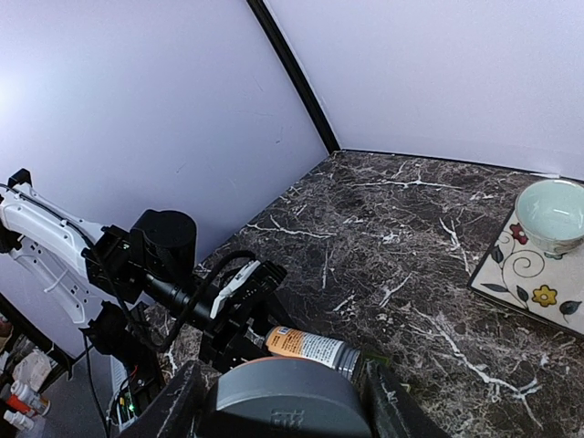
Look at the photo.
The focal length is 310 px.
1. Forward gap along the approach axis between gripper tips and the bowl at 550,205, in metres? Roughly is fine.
About 0.23 m, forward only.
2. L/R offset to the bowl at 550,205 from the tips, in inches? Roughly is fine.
14 in to the right to line up with the bowl at 550,205.
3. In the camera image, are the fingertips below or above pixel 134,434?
In the camera image, the fingertips are above pixel 134,434.
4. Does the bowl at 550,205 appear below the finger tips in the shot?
No.
